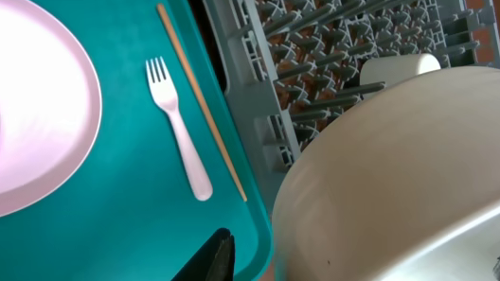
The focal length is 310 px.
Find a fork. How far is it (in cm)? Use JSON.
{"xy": [162, 86], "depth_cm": 32.0}
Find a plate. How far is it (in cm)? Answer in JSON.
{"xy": [26, 54], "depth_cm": 26.1}
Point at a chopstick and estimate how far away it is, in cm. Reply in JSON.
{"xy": [162, 10], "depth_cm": 32.3}
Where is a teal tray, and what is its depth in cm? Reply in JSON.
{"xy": [94, 247], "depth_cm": 29.0}
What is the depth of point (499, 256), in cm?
9.6
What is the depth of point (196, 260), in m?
0.07
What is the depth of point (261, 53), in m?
0.28
